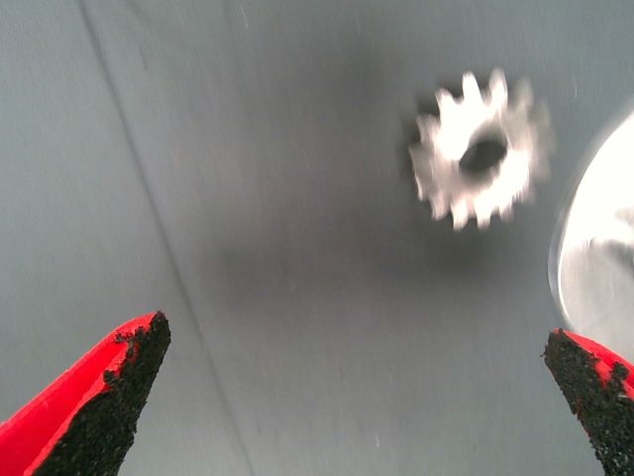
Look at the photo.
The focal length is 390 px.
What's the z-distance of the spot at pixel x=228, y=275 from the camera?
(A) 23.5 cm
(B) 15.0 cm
(B)
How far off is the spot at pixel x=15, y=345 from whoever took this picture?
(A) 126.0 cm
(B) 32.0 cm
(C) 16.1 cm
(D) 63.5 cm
(C)
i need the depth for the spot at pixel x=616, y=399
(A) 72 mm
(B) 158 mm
(A)
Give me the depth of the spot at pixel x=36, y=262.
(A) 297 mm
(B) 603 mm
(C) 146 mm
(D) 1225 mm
(C)
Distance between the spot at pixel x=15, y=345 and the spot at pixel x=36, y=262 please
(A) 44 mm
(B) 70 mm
(A)
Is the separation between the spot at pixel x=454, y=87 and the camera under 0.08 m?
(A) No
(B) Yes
(A)
